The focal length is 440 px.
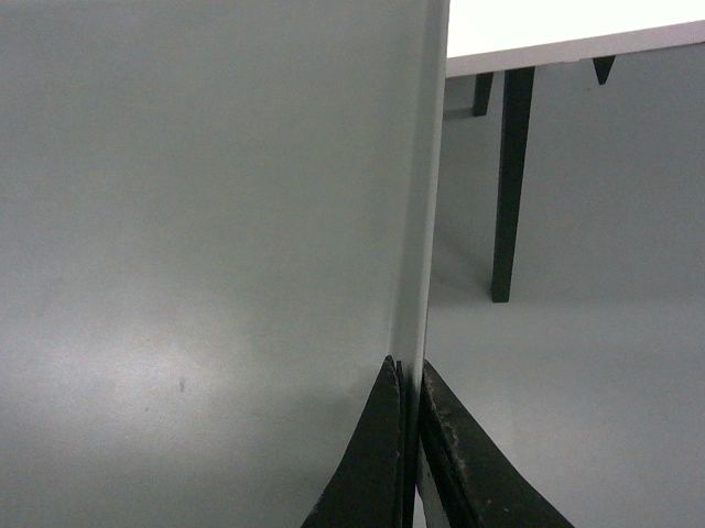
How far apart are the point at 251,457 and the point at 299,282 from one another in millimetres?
45

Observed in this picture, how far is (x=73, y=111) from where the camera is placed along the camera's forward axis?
0.522 feet

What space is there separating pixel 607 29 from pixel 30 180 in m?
0.375

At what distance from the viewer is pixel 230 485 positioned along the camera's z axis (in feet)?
0.341

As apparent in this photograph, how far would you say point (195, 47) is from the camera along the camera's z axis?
0.524ft

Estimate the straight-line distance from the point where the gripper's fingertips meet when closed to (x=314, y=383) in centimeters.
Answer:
2.3

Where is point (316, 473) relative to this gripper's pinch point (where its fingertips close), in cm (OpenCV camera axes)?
(-1.9, 2.5, 0.2)

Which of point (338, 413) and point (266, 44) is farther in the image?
point (266, 44)

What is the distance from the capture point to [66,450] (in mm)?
112

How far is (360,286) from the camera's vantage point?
4.64 inches

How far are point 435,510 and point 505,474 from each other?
18 millimetres

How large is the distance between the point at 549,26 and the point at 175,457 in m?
0.379

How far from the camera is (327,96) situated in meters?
0.143

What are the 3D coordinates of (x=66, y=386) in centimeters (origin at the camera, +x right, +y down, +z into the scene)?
(-7.9, 3.1, 11.8)

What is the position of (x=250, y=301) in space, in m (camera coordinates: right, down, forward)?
(-0.030, 0.008, 0.120)

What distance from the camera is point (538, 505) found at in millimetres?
61

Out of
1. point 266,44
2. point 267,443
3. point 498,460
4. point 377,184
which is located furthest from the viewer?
point 266,44

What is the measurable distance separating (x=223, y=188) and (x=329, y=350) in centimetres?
6.2

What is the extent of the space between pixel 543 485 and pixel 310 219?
33.56 inches

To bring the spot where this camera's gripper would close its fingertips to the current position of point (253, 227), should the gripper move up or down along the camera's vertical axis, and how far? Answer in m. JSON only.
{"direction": "up", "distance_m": 0.036}

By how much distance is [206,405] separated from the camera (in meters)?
0.111

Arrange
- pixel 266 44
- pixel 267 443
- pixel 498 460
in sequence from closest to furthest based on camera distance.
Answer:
pixel 498 460 < pixel 267 443 < pixel 266 44

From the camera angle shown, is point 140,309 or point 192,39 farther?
point 192,39

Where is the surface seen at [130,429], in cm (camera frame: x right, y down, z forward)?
(-5.8, 4.0, 11.1)

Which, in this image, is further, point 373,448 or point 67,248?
point 67,248

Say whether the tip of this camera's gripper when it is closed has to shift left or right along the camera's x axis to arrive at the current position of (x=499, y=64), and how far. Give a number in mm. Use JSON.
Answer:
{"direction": "right", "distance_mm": 101}

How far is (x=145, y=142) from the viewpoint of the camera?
14.7cm
